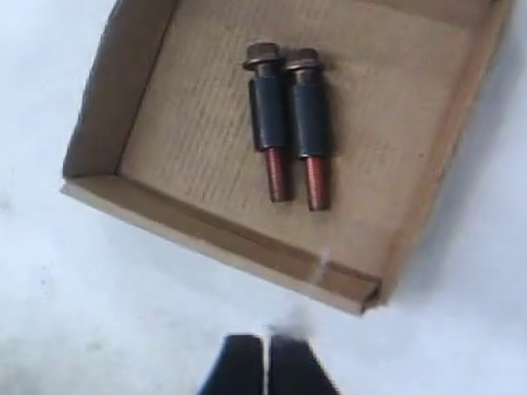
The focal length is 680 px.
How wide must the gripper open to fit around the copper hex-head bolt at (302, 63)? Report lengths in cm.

About 1.5cm, judging by the image.

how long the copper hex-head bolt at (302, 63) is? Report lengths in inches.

I'd guess 2.8in.

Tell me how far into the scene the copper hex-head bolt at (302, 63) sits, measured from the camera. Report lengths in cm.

I'd estimate 29.7cm.

